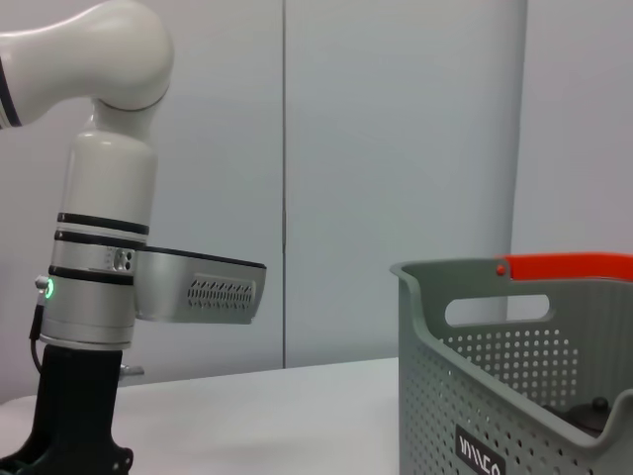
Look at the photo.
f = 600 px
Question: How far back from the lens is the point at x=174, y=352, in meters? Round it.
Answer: 0.80

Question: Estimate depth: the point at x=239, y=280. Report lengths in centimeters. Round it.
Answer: 47

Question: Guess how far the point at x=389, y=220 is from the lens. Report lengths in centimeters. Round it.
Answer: 86

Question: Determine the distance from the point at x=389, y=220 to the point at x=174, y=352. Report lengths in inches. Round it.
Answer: 14

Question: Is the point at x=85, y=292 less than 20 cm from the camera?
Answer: no

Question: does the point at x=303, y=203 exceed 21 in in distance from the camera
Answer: yes

